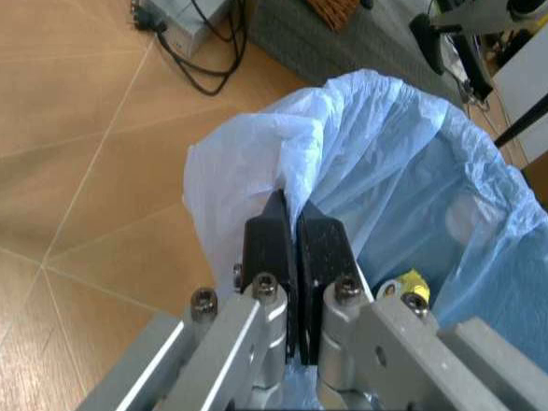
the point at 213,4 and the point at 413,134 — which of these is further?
the point at 213,4

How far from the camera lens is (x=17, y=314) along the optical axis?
14.26 inches

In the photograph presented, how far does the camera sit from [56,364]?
1.187ft

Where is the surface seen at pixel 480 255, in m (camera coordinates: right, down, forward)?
(0.140, 0.025, 0.209)

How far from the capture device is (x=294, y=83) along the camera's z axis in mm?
834

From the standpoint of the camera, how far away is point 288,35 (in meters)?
0.795

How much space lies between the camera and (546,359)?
0.187 m

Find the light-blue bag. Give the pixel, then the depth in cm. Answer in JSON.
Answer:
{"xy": [415, 162], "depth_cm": 20.1}

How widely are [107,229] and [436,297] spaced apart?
0.439 meters

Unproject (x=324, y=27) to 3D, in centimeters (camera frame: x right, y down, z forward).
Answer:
(13.1, -35.2, 80.3)

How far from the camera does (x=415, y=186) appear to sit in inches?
8.31

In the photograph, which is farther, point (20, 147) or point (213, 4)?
point (213, 4)

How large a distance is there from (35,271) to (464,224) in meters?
0.486

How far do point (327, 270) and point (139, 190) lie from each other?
0.480 m

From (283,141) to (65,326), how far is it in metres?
0.402

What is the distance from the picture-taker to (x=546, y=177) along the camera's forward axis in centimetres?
121.8

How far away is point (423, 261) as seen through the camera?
0.762 ft

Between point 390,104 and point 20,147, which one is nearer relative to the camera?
point 390,104
